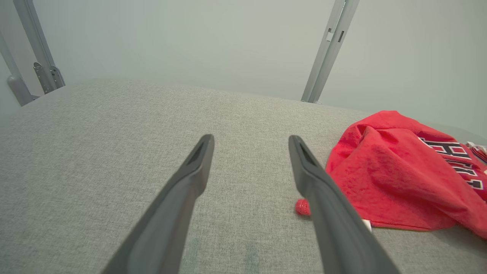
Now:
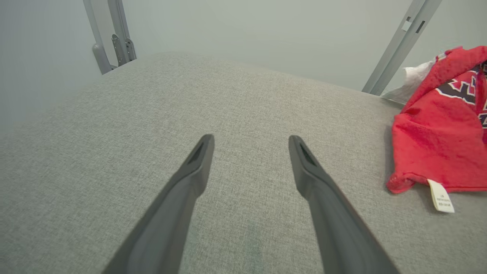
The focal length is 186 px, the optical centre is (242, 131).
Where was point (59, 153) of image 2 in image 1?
out of view
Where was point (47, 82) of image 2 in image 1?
out of view
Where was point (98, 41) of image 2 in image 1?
[14, 72]
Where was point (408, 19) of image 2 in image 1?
[329, 30]
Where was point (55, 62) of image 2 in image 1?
out of view
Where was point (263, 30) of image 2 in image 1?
[200, 48]
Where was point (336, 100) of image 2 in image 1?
[267, 113]
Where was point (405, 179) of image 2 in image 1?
hidden
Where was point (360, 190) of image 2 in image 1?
[285, 207]
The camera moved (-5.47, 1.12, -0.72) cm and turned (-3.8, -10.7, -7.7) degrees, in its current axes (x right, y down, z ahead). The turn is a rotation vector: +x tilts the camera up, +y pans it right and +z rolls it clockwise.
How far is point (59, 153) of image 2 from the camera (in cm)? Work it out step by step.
Match in image 1: out of view, so can't triangulate
Depth by eye: about 18.7 cm
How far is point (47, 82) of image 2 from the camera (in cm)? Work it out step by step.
Match in image 1: out of view, so can't triangulate
Depth by eye: about 53.6 cm
